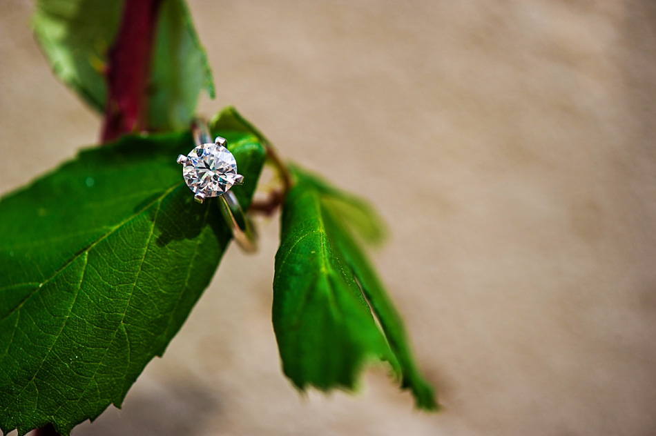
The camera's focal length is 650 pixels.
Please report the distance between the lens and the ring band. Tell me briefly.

Depth: 85 mm.

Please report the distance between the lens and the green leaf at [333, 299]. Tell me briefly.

Depth: 73 mm.

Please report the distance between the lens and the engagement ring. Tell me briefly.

Depth: 84 mm.

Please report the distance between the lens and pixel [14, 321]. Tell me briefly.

Depth: 87 mm.

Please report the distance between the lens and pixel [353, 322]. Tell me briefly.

Depth: 69 mm.

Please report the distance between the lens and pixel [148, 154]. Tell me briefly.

Depth: 96 mm.

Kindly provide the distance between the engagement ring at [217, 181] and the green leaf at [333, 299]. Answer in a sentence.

They're about 23 mm apart.

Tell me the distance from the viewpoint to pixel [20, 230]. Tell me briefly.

96 mm or so.

